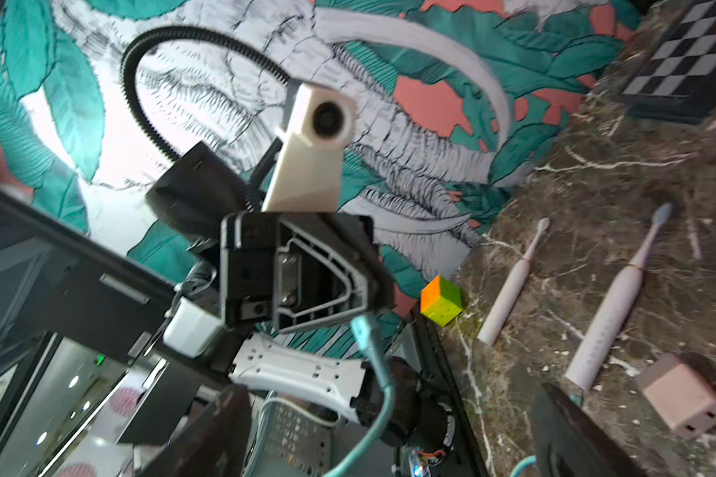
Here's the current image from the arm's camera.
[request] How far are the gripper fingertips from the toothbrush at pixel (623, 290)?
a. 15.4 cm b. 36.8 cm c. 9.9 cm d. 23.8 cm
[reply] b
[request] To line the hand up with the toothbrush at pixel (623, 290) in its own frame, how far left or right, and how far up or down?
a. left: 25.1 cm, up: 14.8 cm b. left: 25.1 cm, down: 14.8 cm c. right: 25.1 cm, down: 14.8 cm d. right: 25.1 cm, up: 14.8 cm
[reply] c
